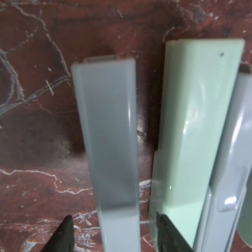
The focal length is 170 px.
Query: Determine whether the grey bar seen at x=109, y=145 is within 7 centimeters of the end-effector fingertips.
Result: Yep
